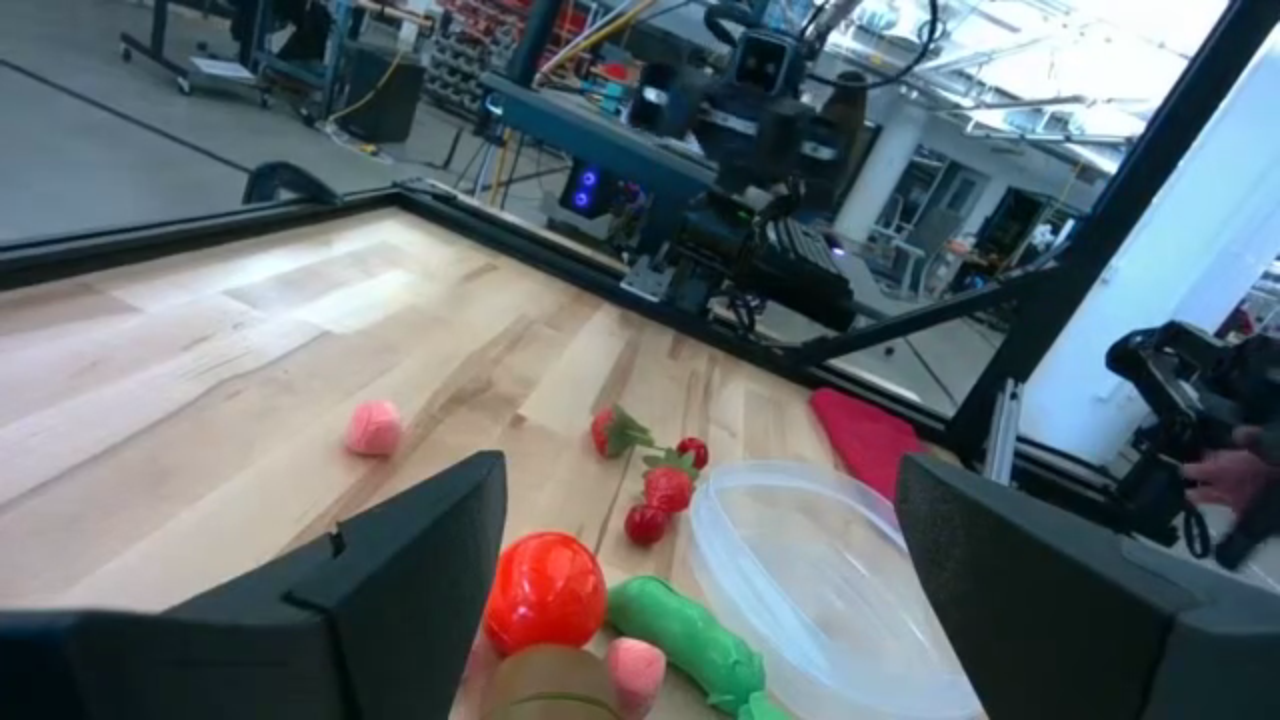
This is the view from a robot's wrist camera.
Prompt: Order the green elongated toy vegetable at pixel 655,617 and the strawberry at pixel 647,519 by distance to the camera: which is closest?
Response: the green elongated toy vegetable

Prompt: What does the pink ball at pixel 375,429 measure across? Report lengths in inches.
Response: 1.3in

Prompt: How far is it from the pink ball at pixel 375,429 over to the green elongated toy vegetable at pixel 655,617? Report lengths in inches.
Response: 7.7in

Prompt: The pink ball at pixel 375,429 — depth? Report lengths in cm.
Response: 38.5cm

